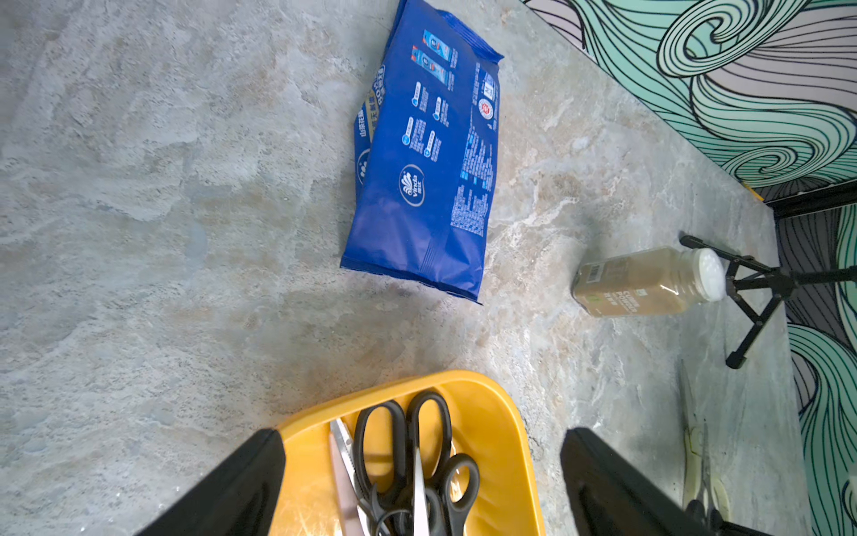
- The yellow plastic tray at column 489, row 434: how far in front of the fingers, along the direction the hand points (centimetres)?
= 7.0
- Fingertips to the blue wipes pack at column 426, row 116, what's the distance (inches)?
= 7.8
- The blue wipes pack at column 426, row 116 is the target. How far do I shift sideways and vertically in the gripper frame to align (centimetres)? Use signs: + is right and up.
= (0.3, 8.5)
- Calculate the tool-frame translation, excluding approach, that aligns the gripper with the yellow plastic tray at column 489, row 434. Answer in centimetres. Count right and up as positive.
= (4.4, -9.0)
